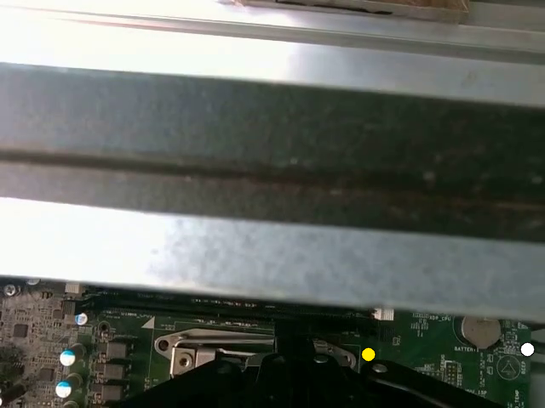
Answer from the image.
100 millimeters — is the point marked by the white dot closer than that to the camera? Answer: no
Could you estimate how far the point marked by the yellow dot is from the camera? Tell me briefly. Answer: 174 millimeters from the camera.
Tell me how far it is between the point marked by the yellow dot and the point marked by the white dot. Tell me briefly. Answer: Looks like 84 millimeters.
